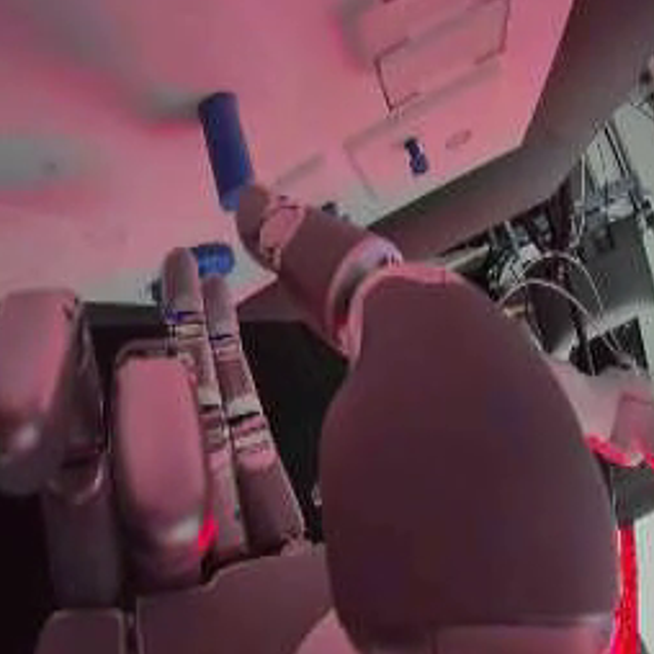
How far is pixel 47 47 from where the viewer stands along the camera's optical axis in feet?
0.249

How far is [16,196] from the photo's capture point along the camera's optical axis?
0.117m

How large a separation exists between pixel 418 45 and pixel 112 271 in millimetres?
225

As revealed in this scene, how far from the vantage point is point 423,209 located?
1.320 feet

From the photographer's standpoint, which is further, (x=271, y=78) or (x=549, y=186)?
(x=549, y=186)

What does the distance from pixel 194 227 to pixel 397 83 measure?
0.154 meters

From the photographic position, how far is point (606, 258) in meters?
1.238

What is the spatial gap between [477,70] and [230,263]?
21.8 centimetres

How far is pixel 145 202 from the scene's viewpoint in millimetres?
177

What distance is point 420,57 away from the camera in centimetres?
14.0

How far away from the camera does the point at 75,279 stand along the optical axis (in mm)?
201

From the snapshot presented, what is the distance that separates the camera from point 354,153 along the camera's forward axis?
22.7 cm

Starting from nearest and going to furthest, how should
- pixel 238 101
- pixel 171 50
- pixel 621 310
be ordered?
pixel 171 50
pixel 238 101
pixel 621 310

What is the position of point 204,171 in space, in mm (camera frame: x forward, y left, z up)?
(181, 68, 71)

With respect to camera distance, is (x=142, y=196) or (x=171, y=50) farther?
(x=142, y=196)

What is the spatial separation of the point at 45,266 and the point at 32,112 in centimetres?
10.9

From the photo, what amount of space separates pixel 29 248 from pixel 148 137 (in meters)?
0.092

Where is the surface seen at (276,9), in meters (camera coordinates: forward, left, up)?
(0.112, 0.018, 0.098)

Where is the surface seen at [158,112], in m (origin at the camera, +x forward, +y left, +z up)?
(0.129, 0.072, 0.075)

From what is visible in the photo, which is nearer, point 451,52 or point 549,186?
point 451,52

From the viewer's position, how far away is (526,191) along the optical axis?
507 mm

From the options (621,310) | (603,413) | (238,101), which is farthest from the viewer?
(621,310)

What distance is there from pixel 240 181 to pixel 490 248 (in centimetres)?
164.3
